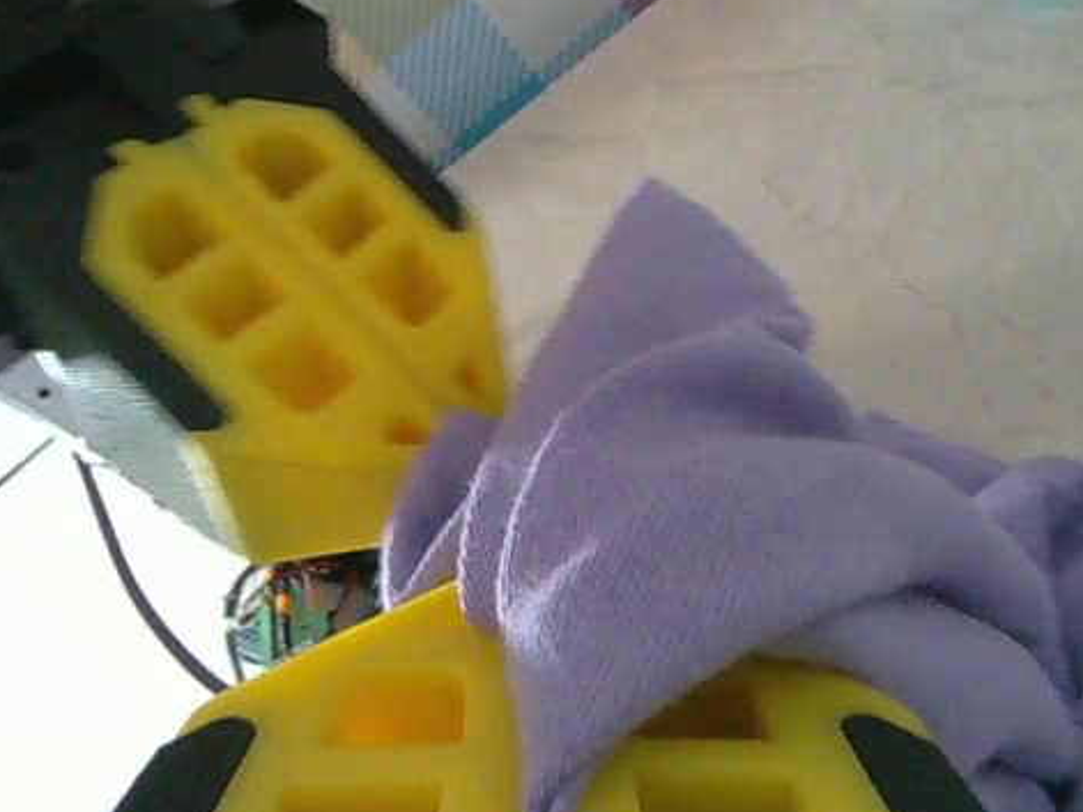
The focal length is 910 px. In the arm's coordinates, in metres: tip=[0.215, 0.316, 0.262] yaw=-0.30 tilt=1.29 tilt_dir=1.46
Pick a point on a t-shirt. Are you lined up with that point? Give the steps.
T-shirt: pixel (725, 484)
Where the gripper would land if it went straight down: below the picture
Error right in the picture ≈ 0.028 m
Error up in the picture ≈ -0.002 m
Picture right, in the arm's axes = (cos(yaw), sin(yaw)) = (cos(-0.30), sin(-0.30)) = (0.955, -0.296)
Picture up, in the arm's axes = (-sin(yaw), cos(yaw)) = (0.296, 0.955)
Move = error right · picture right + error up · picture up = 0.028 · (0.955, -0.296) + (-0.002) · (0.296, 0.955) = (0.026, -0.010) m
New position = tip + move = (0.215, 0.316) + (0.026, -0.010) = (0.241, 0.306) m
Length of the move = √(0.026² + (-0.010)²) = 0.028 m
Lined up (within 0.02 m)? 0.028 ≥ 0.02, so no
